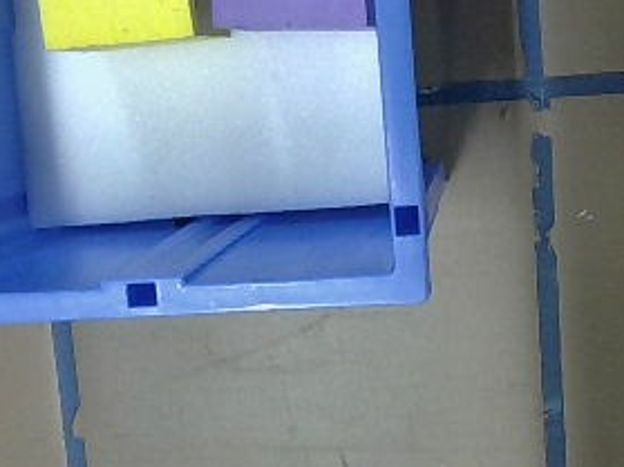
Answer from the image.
The point at <146, 128> and the point at <616, 465>: distance, in m? A rough figure will do. -> 0.27
Distance of the point at <166, 287> from the lens, in m? A rough figure will do. -> 0.37
Depth estimate for the point at <537, 206>, please. Give it in m. A rough figure will do. -> 0.48
What's the extra depth of the point at <616, 465> beyond the point at <128, 305>, in m? A rough figure will do. -> 0.12
What is the depth value of the point at <146, 128>, in m? A rough figure will do. -> 0.47
Report the depth value at the point at <294, 161>. Give it in m. A rough figure will do. -> 0.46
What distance is there between the point at <520, 305> and the point at <166, 287>, in m? A rough figure will do. -> 0.19
